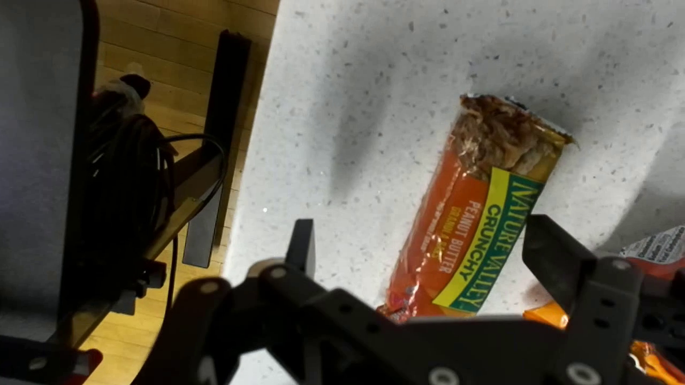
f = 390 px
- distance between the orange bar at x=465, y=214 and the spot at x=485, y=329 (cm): 8.0
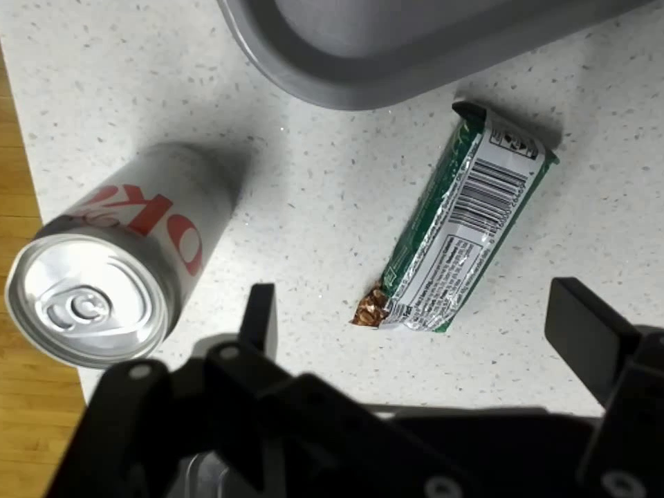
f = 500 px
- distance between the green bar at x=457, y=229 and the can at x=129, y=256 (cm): 14.9
